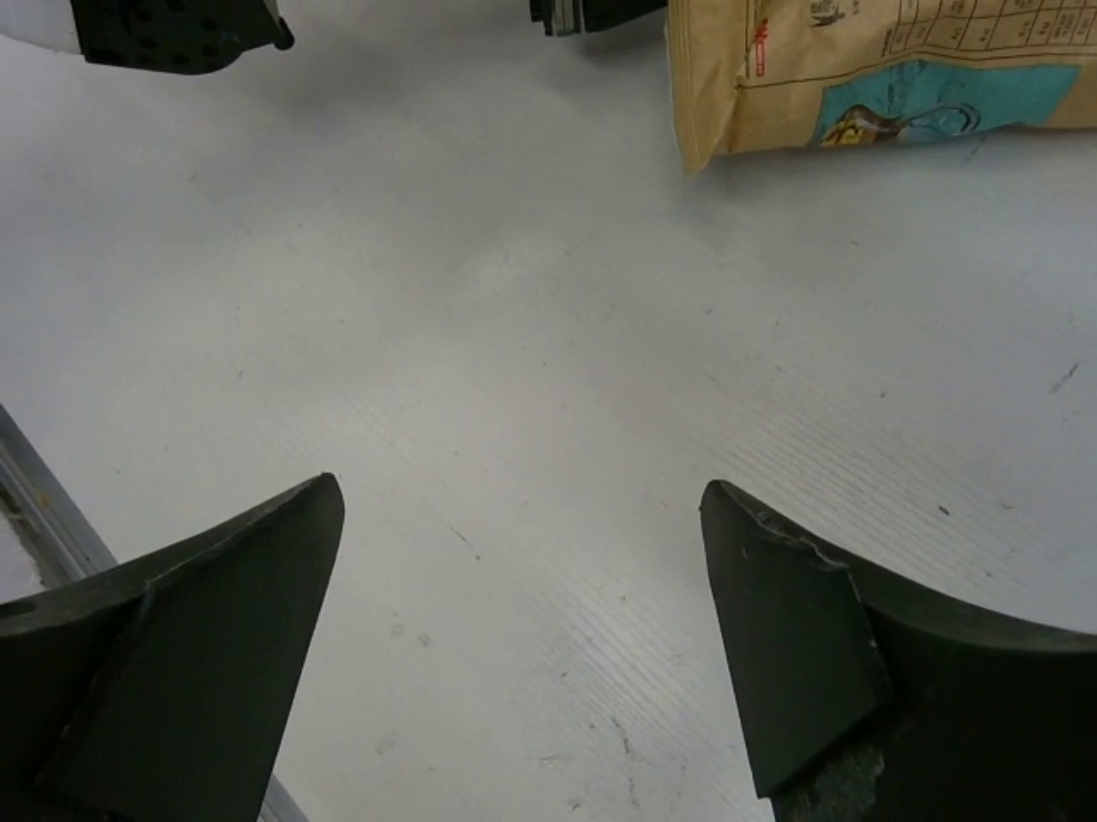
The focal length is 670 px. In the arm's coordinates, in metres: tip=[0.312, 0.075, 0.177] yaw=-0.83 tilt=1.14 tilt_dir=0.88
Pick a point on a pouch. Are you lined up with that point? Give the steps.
Pouch: pixel (859, 77)
Where the gripper would land if it went straight down: (642, 538)
Offset right in the picture ≈ 0.096 m
Offset up in the picture ≈ 0.161 m
Picture right, in the arm's axes = (cos(yaw), sin(yaw)) = (cos(-0.83), sin(-0.83)) = (0.675, -0.738)
Picture up, in the arm's axes = (-sin(yaw), cos(yaw)) = (0.738, 0.675)
Move = offset right × picture right + offset up × picture up = 0.096 × (0.675, -0.738) + 0.161 × (0.738, 0.675) = (0.184, 0.038) m
New position = tip + move = (0.312, 0.075) + (0.184, 0.038) = (0.496, 0.113) m
Length of the move = √(0.184² + 0.038²) = 0.188 m
Lined up (within 0.02 m)? 0.188 ≥ 0.02, so no
